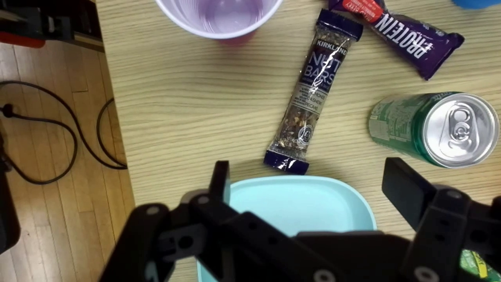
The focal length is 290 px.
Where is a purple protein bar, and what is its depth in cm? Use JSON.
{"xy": [406, 38], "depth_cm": 27.7}
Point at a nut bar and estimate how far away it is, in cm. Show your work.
Position in the image: (309, 85)
Edge pixels: (283, 170), (343, 16)
Size in the image = √((343 − 283)² + (170 − 16)²) = 165 px
Actual size ≈ 16.7 cm
Distance = focal length × actual size / size in the image = 290 × 16.7 / 165 = 29.4 cm
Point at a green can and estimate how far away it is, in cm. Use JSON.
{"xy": [459, 131], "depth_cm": 20.4}
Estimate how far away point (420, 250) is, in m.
0.077
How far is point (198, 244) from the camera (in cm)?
11.7
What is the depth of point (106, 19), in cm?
29.4
